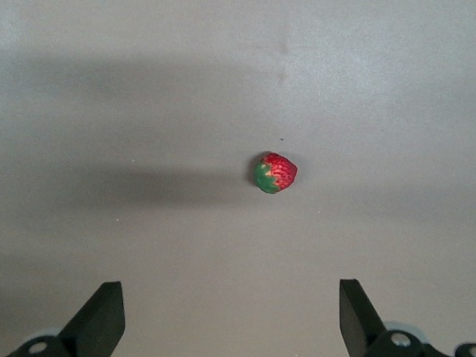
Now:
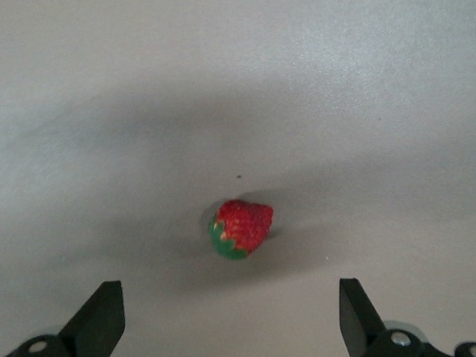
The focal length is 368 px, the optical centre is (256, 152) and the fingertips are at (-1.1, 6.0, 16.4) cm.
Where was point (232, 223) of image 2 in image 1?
[276, 166]
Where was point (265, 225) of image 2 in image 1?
[293, 176]
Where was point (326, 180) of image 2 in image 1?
[339, 161]
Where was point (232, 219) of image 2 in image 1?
[276, 164]
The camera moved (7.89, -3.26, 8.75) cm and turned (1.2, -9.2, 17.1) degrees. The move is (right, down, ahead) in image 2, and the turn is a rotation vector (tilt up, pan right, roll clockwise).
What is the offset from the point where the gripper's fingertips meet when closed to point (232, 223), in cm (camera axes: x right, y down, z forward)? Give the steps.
Same point in image 1: (276, 166)
Lens distortion: small
With the camera's turn undone = (276, 166) rotated by (-1.2, 9.2, -17.1) degrees = (340, 158)
Parallax in x = 340 − 232 = 108 px
Pixels from centre = 340 − 256 = 84 px
Depth = (focal length × move right − pixels from centre × move ahead) / parallax = (368 × 7.89 − 84 × 8.75) / 108 = (2903.52 − 735) / 108 = 2168.52 / 108 = 20.1 cm
Right of the camera = (x − centre x) × depth / focal length = (232 − 256) × 20.1 / 368 = -1.3 cm
Down from the camera = (y − centre y) × depth / focal length = (223 − 152) × 20.1 / 368 = 3.9 cm
Offset = (right, down, depth) − fingertips = (-1.3, 3.9, 20.1) − (-1.1, 6.0, 16.4) = (-0.2, -2.1, 3.7) cm
Between the fingers? no
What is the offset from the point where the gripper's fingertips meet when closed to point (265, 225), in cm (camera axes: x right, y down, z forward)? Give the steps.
Same point in image 1: (293, 176)
Lens distortion: small
With the camera's turn undone = (293, 176) rotated by (-1.2, 9.2, -17.1) degrees = (360, 163)
Parallax in x = 360 − 265 = 95 px
Pixels from centre = 360 − 256 = 104 px
Depth = (focal length × move right − pixels from centre × move ahead) / parallax = (368 × 7.89 − 104 × 8.75) / 95 = (2903.52 − 910) / 95 = 1993.52 / 95 = 21.0 cm
Right of the camera = (x − centre x) × depth / focal length = (265 − 256) × 21.0 / 368 = 0.5 cm
Down from the camera = (y − centre y) × depth / focal length = (225 − 152) × 21.0 / 368 = 4.2 cm
Offset = (right, down, depth) − fingertips = (0.5, 4.2, 21.0) − (-1.1, 6.0, 16.4) = (1.6, -1.8, 4.6) cm
Between the fingers? no
